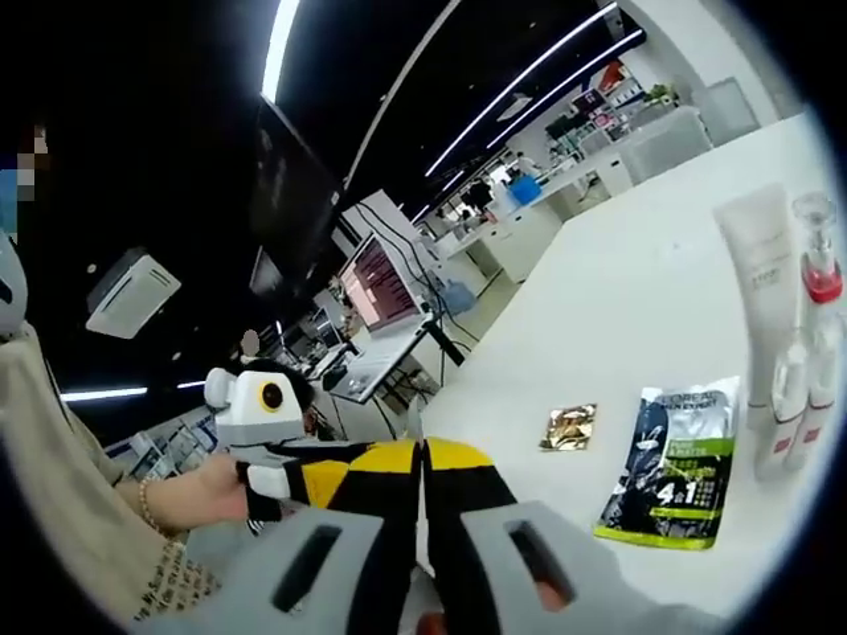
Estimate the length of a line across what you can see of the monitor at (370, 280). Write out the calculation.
Physical size ≈ 21.5 cm
Opposite edges: (354, 255), (396, 321)
Size in the image = √((396 − 354)² + (321 − 255)²) = 78 px
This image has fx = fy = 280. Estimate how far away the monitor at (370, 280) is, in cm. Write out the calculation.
Depth = focal length × physical size / size in the image = 280 × 21.5 / 78 = 77.2 cm
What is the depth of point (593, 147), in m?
2.399
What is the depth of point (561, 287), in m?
0.587
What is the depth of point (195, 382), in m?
4.082
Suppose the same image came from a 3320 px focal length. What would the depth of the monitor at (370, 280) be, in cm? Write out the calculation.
Depth = focal length × physical size / size in the image = 3320 × 21.5 / 78 = 915.1 cm
